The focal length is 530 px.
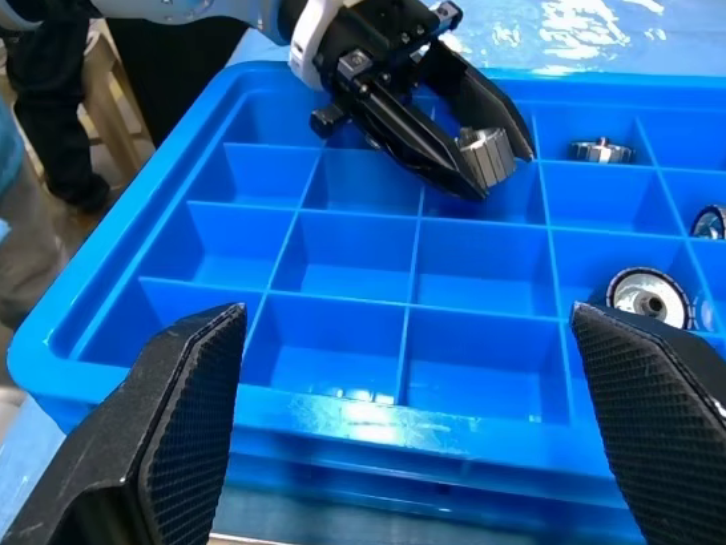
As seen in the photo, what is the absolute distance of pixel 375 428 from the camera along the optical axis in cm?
14.0

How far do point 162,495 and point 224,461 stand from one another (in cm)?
2.4

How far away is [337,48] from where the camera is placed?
22.8 cm

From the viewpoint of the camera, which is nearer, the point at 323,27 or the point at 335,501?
the point at 335,501

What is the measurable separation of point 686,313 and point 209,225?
20.7 centimetres

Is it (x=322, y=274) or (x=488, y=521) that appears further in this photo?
(x=322, y=274)

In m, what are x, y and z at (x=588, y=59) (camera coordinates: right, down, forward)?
(0.187, -0.178, 0.432)

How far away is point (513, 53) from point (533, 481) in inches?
15.50

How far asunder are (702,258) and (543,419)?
0.326 ft

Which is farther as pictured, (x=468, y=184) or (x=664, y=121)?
(x=664, y=121)

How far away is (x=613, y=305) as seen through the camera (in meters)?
0.20

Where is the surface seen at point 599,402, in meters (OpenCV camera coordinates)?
(0.043, 0.023, 0.095)

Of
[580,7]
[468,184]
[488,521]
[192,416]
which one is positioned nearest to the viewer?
[192,416]

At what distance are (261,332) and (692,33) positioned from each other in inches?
18.94

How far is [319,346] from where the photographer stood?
216 mm

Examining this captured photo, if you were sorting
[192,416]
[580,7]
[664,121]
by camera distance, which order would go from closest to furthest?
[192,416] < [664,121] < [580,7]

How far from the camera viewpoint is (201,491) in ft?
0.24

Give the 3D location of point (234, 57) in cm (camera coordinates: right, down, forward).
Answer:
(-10.9, -18.2, 43.4)

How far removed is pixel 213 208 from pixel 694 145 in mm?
253

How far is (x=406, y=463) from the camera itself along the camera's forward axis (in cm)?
14.8

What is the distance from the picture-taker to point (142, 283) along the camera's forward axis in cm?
20.9

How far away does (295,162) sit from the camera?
0.889 ft

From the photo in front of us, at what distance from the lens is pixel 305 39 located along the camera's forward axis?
0.747 ft
